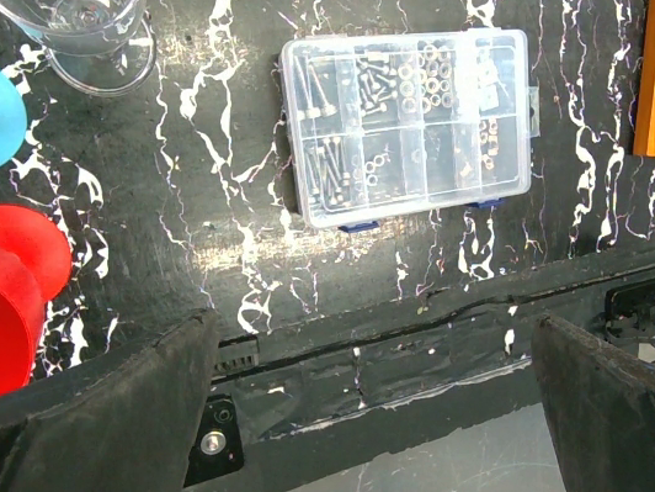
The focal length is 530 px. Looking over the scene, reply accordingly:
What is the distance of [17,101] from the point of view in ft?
1.18

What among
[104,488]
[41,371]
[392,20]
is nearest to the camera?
[104,488]

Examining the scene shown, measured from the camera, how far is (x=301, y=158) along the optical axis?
0.39 metres

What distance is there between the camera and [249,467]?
46.7 cm

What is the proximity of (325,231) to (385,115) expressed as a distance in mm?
107

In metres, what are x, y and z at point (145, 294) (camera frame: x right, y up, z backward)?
(-0.135, -0.036, -0.414)

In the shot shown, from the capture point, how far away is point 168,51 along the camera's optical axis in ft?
1.27

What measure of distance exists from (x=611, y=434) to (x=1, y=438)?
0.10m

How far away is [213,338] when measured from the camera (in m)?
0.15

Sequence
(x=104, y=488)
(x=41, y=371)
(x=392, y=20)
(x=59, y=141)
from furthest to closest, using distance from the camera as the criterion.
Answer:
(x=392, y=20)
(x=41, y=371)
(x=59, y=141)
(x=104, y=488)

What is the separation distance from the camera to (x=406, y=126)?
408mm

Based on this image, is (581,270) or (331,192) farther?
(581,270)

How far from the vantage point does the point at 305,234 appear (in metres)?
0.44

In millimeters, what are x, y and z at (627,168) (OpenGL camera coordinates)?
(317, 82, -534)

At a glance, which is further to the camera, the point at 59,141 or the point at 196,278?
the point at 196,278

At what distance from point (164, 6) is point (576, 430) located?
0.38 meters

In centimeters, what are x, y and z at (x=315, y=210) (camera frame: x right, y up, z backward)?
(-0.8, 2.6, -39.8)

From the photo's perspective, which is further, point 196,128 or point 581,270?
point 581,270

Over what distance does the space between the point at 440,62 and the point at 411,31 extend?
0.05 m

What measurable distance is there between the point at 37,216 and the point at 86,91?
0.09 meters

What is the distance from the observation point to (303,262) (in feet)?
1.46

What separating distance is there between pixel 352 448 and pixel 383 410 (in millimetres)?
45

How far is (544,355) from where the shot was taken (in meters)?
0.13
